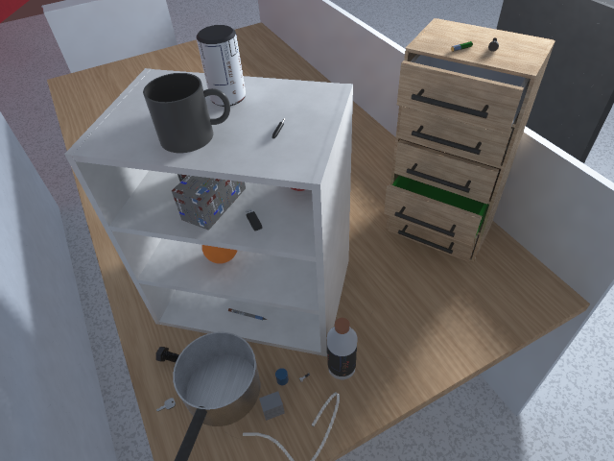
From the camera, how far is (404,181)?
122.1 cm

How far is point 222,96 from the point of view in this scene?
73.0 centimetres

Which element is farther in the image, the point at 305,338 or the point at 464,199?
the point at 464,199

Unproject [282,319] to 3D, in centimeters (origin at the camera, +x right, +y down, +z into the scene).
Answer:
(-5.9, 21.4, 111.6)

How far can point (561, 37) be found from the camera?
1.594 meters

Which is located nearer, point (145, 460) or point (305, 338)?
point (305, 338)

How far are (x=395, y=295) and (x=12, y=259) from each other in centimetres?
112.0

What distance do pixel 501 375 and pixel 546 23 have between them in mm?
1235

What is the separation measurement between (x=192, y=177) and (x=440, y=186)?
0.584 metres

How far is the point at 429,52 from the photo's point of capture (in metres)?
0.914

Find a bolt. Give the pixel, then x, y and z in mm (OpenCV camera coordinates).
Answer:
(166,354), at (-321, 284, 1055)

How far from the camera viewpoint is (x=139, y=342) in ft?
3.634

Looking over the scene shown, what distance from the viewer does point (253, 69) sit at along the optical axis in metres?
1.996

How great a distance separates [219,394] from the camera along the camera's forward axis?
1.005 metres

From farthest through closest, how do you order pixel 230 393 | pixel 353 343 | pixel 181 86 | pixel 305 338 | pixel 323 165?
pixel 305 338 > pixel 230 393 > pixel 353 343 > pixel 181 86 > pixel 323 165

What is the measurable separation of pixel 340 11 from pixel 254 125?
3.450 feet

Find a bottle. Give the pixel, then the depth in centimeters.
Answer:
[342,350], 92.6 centimeters

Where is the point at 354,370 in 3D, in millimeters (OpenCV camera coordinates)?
(105, 308, 1020)

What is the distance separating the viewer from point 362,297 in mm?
1164

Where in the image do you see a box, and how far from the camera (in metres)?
[205, 199], 0.820 metres
